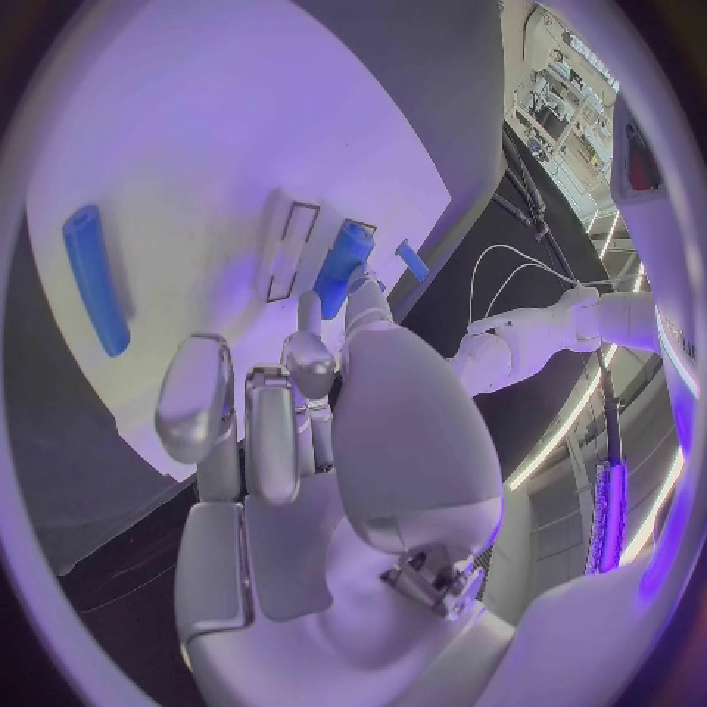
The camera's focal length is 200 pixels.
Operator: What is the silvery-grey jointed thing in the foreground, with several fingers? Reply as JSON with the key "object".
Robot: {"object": "robot hand"}
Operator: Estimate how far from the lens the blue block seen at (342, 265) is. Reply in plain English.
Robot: The blue block seen at (342, 265) lies at roughly 0.121m from the camera.
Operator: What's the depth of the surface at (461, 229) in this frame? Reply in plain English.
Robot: The surface at (461, 229) lies at roughly 0.443m from the camera.
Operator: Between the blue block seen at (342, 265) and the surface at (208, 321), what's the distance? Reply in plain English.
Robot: The real-world distance between the blue block seen at (342, 265) and the surface at (208, 321) is approximately 0.087m.
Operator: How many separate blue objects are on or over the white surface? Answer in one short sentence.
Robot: There are three blue objects.
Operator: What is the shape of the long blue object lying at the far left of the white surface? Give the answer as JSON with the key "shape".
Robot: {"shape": "cylinder"}
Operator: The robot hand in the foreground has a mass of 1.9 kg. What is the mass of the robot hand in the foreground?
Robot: 1.9 kg
